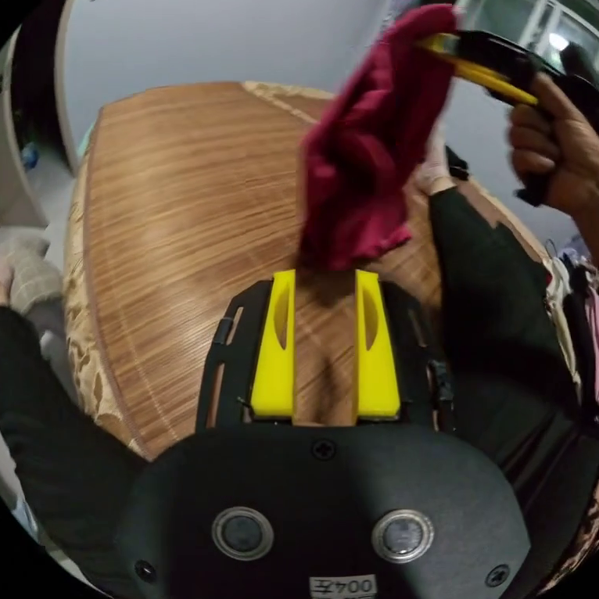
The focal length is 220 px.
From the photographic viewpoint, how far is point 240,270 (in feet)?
1.264

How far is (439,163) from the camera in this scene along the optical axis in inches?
24.51

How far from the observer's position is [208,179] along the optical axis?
489 mm

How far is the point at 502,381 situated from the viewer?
249mm

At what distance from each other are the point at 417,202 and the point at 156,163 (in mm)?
860

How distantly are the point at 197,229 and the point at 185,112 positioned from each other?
80.1 centimetres

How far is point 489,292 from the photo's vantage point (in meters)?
0.346

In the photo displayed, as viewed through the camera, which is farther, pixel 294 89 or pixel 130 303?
pixel 294 89

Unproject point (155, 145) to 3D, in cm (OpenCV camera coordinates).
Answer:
(-48.9, -47.9, 52.4)

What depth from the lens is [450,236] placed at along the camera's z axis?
49.8 cm

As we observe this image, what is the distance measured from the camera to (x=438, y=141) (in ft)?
1.952

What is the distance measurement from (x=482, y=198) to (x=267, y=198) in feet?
4.260

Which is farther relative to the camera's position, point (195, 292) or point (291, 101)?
point (291, 101)

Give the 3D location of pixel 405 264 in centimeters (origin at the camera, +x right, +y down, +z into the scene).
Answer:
(25.7, -8.2, 49.1)

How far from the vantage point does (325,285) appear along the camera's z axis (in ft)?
1.350

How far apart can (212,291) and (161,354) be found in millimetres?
129

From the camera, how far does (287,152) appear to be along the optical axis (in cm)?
63.7

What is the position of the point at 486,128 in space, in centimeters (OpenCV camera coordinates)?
(149.7, -136.2, 101.2)

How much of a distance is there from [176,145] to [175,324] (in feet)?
2.012

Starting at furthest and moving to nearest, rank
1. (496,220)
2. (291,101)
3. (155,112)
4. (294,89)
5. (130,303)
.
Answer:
1. (294,89)
2. (291,101)
3. (496,220)
4. (155,112)
5. (130,303)

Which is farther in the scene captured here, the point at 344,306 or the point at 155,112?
the point at 155,112

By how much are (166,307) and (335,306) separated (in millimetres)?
284

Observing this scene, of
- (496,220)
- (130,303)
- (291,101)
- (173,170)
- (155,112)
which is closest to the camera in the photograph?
(130,303)
